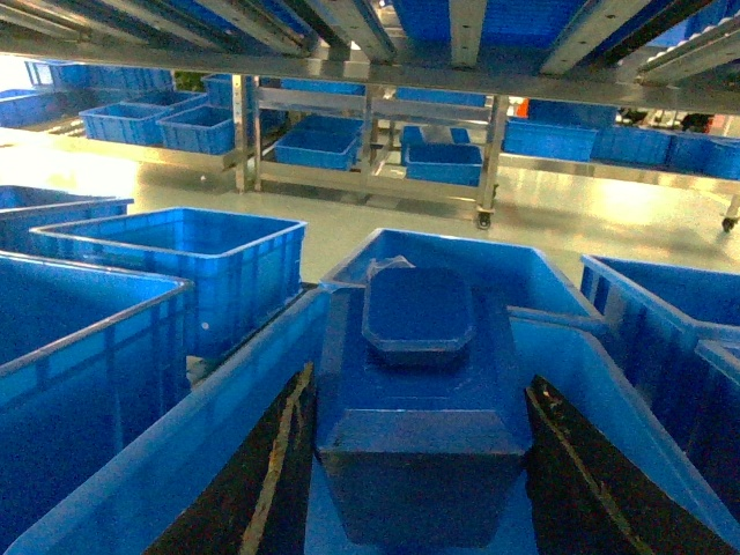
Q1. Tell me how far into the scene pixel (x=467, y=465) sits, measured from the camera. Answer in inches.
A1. 3.2 inches

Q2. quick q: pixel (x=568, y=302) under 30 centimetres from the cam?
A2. no

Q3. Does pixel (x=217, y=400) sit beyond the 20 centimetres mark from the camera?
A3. yes

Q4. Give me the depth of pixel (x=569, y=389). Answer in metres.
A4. 0.502 metres

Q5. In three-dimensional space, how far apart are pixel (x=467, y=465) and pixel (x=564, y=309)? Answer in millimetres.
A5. 631 millimetres

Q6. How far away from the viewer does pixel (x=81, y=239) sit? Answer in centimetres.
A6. 67.8 centimetres

